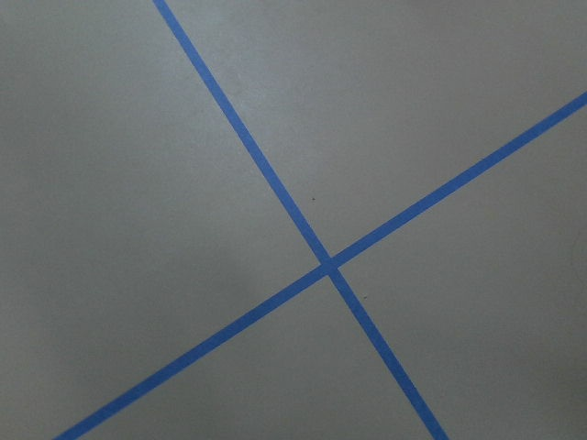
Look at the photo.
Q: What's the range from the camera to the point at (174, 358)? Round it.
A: 14 inches.
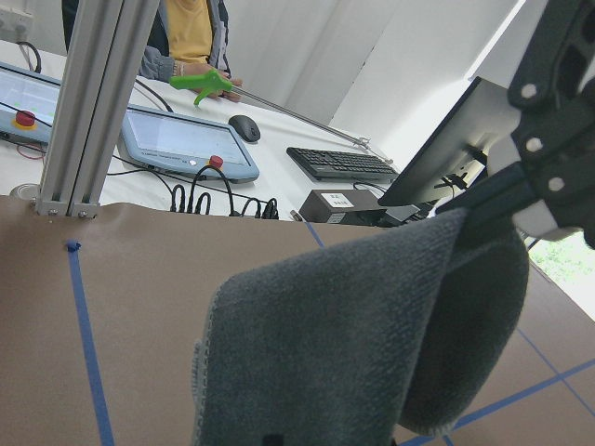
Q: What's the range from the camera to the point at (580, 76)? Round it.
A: 6 inches.
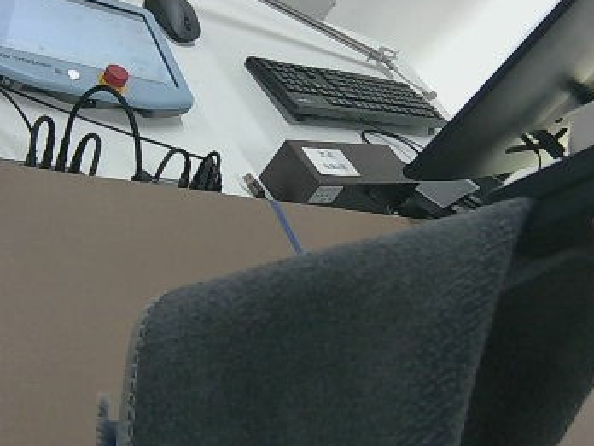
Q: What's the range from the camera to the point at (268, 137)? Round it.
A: 44 inches.
